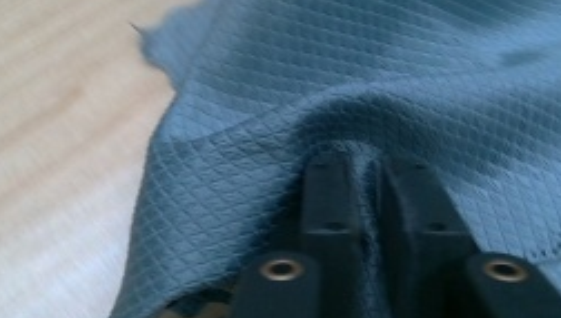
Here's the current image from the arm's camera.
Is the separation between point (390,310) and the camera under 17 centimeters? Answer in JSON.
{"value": true}
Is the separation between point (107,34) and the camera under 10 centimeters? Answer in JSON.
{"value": false}
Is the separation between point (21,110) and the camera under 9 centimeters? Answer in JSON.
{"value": false}
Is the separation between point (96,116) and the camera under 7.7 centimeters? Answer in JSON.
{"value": false}
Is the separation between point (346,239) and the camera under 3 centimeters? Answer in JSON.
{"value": false}
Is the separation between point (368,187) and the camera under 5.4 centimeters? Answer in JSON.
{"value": false}
